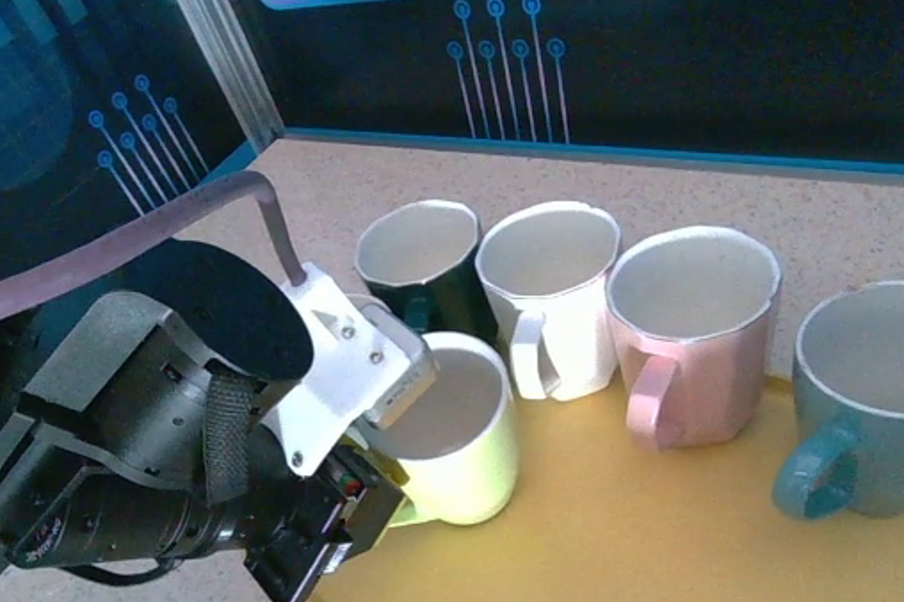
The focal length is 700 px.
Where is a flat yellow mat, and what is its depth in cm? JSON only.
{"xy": [655, 577], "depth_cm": 37.2}
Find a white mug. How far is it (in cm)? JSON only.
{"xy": [552, 289], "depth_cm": 41.1}
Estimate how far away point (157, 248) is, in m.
0.200
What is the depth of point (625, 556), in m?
0.385
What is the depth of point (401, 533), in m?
0.440
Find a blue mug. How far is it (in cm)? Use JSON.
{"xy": [878, 399], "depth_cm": 31.0}
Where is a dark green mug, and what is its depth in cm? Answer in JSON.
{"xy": [415, 257], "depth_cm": 46.3}
